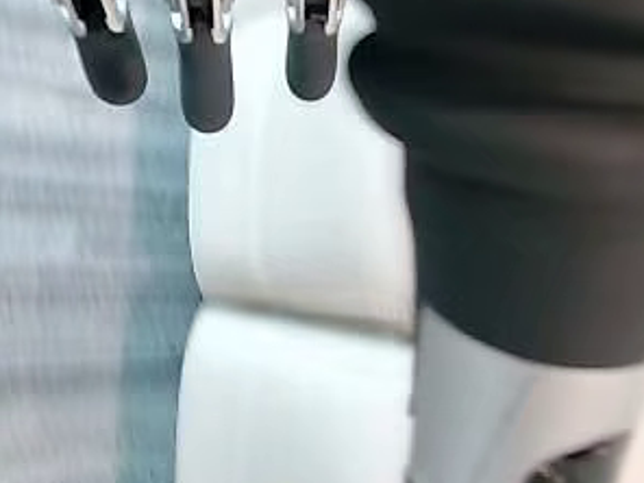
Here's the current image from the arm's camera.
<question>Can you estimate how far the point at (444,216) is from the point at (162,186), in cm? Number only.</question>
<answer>61</answer>
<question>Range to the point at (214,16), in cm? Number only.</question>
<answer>16</answer>
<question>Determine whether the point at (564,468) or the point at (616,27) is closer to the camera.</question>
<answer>point at (616,27)</answer>
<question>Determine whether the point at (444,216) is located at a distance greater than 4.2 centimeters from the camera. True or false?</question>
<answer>True</answer>
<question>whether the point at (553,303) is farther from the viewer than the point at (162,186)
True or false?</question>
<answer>False</answer>
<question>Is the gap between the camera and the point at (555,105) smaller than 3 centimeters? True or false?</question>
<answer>False</answer>
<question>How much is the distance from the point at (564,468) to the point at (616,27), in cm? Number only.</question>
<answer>5</answer>
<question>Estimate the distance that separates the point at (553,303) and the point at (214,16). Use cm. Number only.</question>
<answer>13</answer>
